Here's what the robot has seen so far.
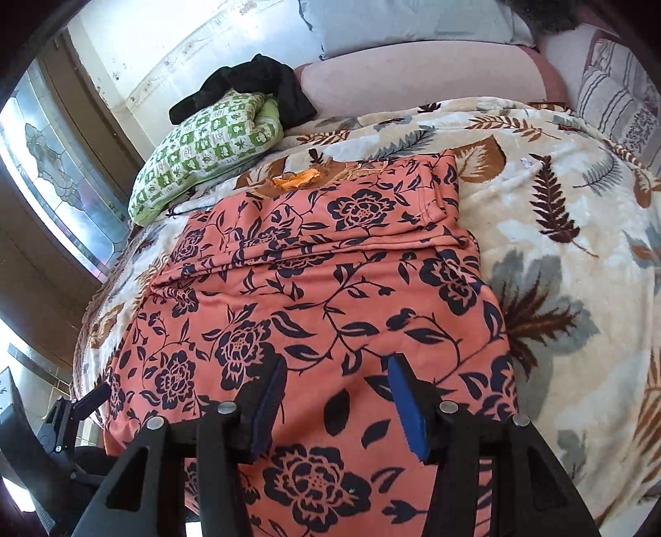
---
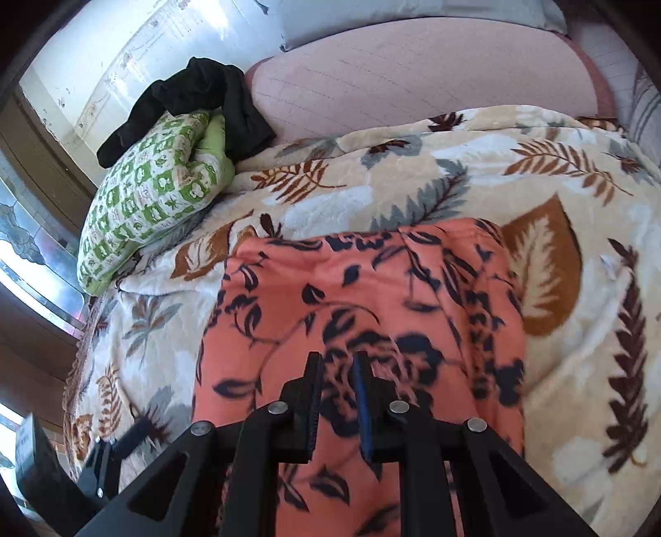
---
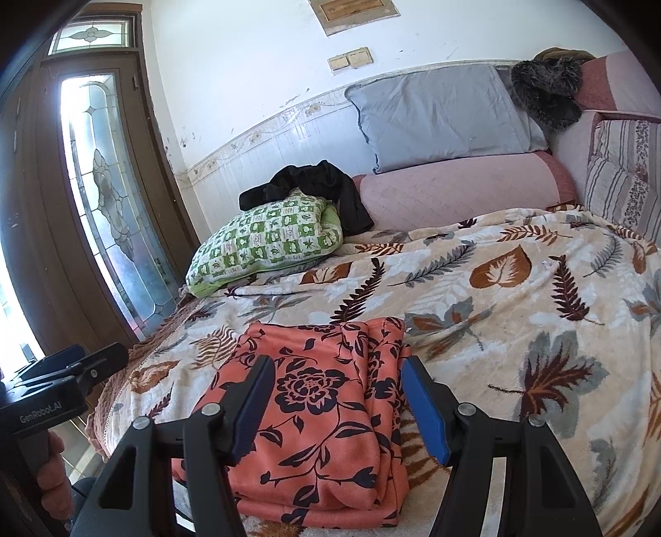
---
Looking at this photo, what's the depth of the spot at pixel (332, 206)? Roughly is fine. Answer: Around 32 inches
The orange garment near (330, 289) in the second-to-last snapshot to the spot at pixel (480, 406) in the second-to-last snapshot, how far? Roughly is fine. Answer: Around 5 inches
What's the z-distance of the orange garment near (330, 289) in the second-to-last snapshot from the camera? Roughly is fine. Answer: Around 7 inches
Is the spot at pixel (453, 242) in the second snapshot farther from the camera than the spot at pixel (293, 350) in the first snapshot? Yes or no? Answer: No
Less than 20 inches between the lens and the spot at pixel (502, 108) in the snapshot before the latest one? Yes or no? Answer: Yes
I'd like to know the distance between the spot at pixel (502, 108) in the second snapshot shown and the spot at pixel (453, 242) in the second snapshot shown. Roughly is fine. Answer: Around 12 inches
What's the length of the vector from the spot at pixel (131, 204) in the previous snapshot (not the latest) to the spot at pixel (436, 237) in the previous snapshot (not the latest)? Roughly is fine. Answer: Around 18 inches
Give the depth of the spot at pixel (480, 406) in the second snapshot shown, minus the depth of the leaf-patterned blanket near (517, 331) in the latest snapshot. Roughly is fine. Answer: -6 inches
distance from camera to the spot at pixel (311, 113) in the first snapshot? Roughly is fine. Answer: Around 20 inches
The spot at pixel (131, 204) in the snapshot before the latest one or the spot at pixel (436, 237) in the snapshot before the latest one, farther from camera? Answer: The spot at pixel (131, 204) in the snapshot before the latest one
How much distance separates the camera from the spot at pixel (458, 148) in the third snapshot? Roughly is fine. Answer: Around 25 inches
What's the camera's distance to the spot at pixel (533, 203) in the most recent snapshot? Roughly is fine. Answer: Around 21 inches
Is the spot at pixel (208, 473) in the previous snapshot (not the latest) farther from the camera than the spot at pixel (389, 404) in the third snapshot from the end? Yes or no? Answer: No
